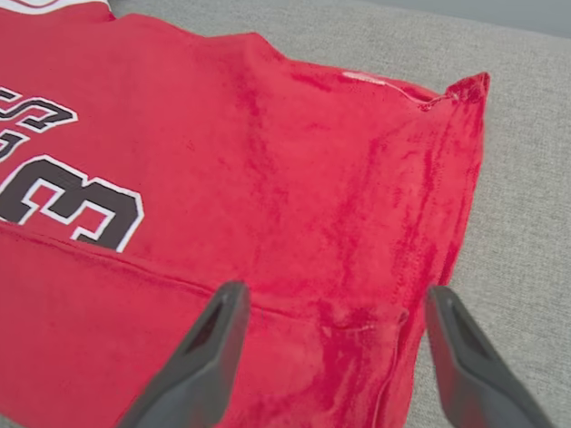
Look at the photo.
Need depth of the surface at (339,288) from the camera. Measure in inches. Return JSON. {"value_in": 7.4}
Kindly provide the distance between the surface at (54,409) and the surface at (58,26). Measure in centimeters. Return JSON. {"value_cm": 24.6}
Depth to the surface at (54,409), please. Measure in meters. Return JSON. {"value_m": 0.174}
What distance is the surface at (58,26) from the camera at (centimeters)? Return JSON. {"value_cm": 30.9}
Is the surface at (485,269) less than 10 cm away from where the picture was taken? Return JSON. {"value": false}
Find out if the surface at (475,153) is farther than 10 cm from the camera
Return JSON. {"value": true}
